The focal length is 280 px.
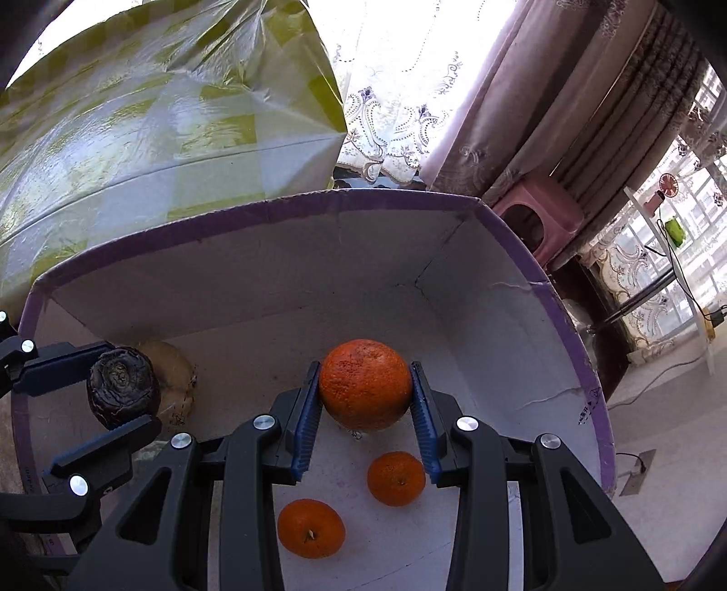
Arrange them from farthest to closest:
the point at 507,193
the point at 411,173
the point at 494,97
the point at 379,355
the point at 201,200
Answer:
the point at 411,173 > the point at 507,193 > the point at 494,97 > the point at 201,200 > the point at 379,355

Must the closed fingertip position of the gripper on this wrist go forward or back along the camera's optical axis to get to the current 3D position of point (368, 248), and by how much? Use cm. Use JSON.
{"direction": "forward", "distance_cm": 6.4}

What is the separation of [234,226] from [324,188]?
0.238ft

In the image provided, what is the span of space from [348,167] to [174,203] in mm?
1017

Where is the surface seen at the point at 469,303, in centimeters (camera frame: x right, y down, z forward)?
(8.6, 0.1, 22.1)

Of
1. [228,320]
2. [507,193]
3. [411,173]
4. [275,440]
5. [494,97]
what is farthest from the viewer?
[411,173]

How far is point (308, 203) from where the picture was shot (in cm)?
13.9

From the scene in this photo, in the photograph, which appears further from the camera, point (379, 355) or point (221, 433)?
point (221, 433)

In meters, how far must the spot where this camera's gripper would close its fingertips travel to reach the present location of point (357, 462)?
0.099

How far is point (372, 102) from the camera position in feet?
2.510

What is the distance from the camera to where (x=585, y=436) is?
0.133 m

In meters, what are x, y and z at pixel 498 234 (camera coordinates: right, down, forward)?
(0.093, -0.047, 0.177)

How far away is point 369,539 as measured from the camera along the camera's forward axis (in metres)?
0.154

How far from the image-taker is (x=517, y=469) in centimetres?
6.1

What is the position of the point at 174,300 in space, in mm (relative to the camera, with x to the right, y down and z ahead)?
(-124, -1, 151)

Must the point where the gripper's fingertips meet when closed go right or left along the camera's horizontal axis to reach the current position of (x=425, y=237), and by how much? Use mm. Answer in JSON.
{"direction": "right", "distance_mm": 44}

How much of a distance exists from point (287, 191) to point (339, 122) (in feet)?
0.261

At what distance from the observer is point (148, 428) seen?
7.5 cm

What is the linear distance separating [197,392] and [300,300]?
112mm

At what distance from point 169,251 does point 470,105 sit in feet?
3.129

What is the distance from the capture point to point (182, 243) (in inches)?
4.64

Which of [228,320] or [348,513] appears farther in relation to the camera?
[228,320]

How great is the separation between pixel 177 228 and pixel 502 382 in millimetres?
246

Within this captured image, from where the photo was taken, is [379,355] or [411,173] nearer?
[379,355]

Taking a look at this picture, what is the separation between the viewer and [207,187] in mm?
132

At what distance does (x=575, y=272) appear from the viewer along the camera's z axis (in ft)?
4.161

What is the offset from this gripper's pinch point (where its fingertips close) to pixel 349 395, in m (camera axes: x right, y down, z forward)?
(-0.007, -0.003, -0.034)
